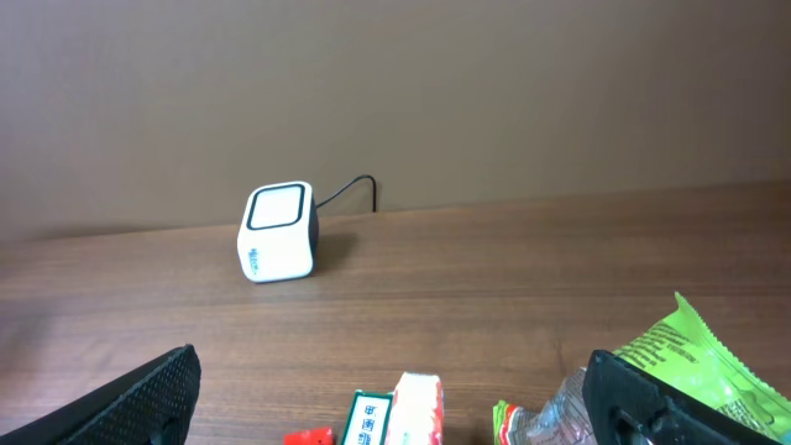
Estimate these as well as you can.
fingertips to the green packet along approach axis ... 3.6 in
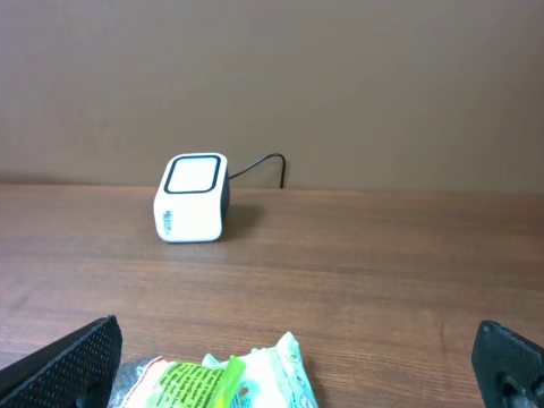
fingertips to the white-teal pack along approach axis ... 4.3 in
